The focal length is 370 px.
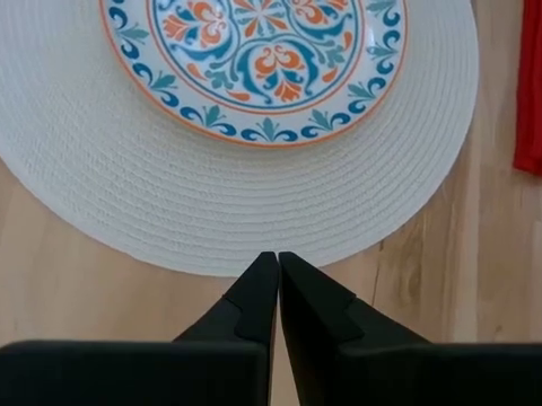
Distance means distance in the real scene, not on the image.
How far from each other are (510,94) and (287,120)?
190mm

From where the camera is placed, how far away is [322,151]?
0.814ft

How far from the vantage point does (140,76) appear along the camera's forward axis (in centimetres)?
21.3

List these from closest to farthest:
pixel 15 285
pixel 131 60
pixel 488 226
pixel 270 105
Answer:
pixel 15 285 → pixel 131 60 → pixel 270 105 → pixel 488 226

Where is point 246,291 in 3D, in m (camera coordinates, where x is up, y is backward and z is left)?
(-0.019, -0.077, 0.005)

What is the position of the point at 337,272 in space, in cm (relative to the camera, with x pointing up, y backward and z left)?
(-4.5, -23.9, -4.2)

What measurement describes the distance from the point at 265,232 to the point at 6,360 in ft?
0.653

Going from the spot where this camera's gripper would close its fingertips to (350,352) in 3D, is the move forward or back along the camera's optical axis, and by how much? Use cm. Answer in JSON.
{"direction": "back", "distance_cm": 5.4}

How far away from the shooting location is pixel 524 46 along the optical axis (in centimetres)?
30.6

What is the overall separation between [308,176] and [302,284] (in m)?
0.165

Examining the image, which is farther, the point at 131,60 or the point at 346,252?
the point at 346,252

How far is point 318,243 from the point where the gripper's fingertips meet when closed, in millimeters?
130

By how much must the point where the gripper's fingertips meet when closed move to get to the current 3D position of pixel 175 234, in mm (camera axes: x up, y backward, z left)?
(2, -107, 60)

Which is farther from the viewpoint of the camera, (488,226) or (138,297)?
(488,226)

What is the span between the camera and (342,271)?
0.788 feet

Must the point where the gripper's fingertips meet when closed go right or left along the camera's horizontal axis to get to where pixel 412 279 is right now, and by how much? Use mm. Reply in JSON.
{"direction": "right", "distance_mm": 92}

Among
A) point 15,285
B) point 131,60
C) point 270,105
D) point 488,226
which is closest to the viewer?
point 15,285

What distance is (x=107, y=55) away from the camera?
0.738 feet

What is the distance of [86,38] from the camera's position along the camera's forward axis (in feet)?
0.734

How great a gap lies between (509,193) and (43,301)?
322mm

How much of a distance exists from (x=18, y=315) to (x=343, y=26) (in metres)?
0.276

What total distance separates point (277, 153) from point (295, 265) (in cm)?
15.3

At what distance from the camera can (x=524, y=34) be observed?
0.310 metres

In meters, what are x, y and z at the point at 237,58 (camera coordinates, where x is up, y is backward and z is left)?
(0.095, -0.240, 0.022)

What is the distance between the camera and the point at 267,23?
25.0 centimetres

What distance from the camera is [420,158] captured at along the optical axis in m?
0.266

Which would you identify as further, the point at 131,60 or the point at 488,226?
the point at 488,226
